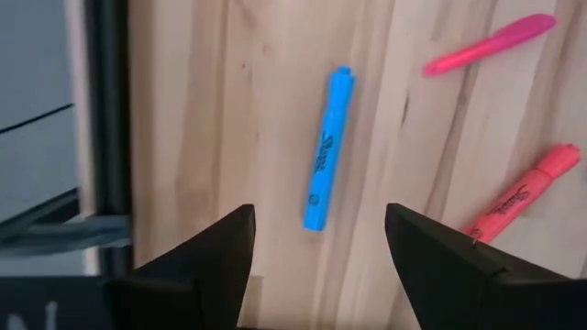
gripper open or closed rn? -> open
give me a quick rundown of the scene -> A light wooden surface with a blue marker in the middle, a red marker at the lower right and a slim pink object at the upper right. Two dark gripper fingers reach in from the bottom, and there's a dark frame-like edge with a blurry grey-blue area on the left.
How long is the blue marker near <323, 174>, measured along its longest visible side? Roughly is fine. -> 12 cm
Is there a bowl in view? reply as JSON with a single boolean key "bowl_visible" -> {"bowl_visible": false}
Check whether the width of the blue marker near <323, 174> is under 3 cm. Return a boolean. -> true
